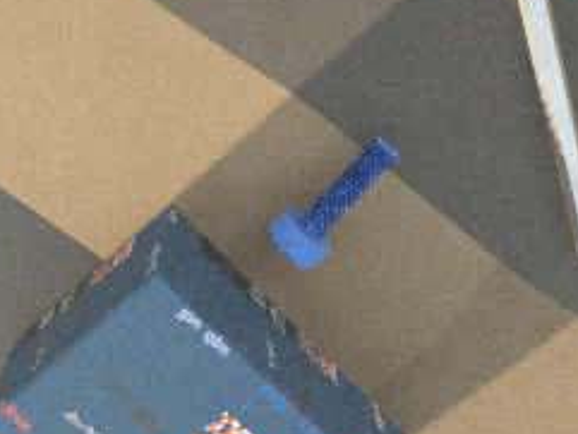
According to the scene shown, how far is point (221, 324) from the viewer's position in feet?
0.553

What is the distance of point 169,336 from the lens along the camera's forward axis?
0.166 metres

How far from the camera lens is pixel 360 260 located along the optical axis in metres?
0.198

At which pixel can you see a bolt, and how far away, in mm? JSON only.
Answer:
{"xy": [329, 207], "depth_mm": 185}

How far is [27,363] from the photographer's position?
18.0cm

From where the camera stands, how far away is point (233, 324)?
0.568 ft

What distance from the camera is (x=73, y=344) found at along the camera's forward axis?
16.7cm

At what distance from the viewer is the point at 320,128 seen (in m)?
0.188
